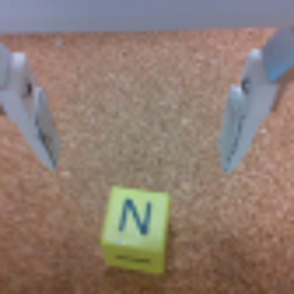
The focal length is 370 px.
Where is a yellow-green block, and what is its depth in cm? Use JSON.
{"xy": [134, 232], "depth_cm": 19.5}
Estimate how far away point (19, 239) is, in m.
0.231
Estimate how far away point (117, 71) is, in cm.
31.9
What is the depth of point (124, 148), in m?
0.271
